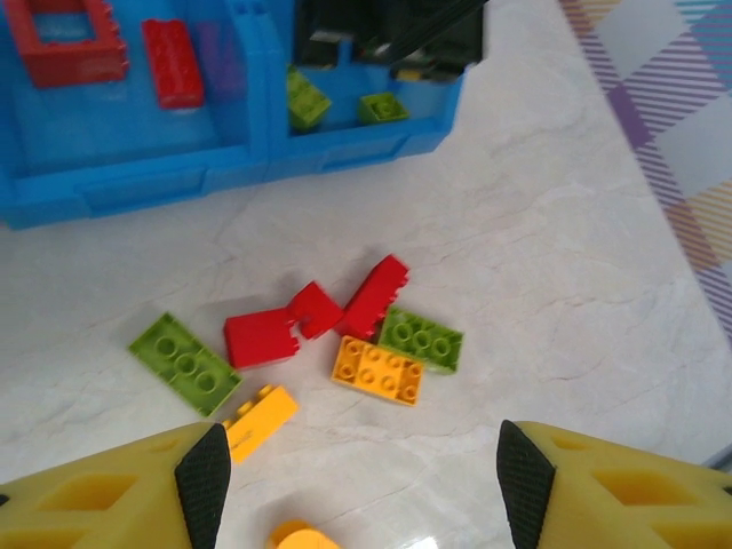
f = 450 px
To line up on the red brick at (174, 63), the camera view shows the gripper should go up.
Measured at the fingertips, my distance to the green brick at (185, 363) is 21 centimeters.
From the fingertips, the distance to the orange brick at (378, 372) comes to 22 centimeters.
To be in line with the red brick at (174, 63), the fingertips should slide 14 centimeters left.
